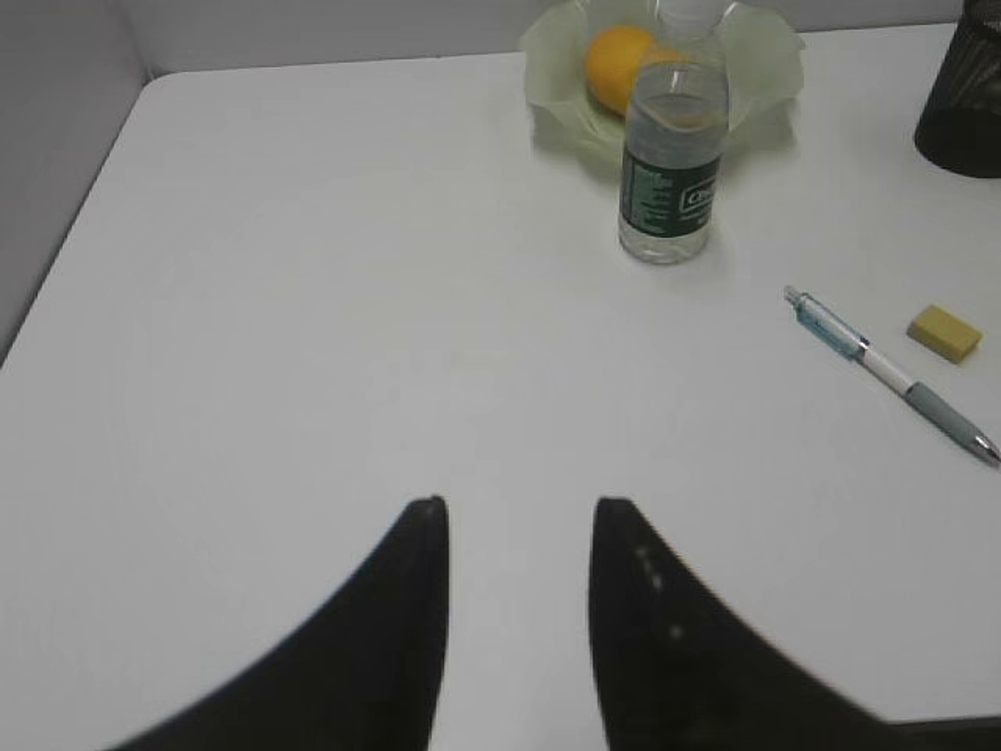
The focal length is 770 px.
Is the small yellow eraser block located at (945, 334) too wide to fit in the gripper, which opens to 5.7 cm? Format: JSON
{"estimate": false}

Given the location of the blue-and-grey click pen located at (893, 376), what camera-frame translation (left/right, up/down, forward/back) would bring the small yellow eraser block located at (945, 334) to it? Report lengths in centimetres. Use signs: + is right and down and forward. Format: JSON
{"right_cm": -3.7, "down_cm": 2.3, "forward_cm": -1.5}

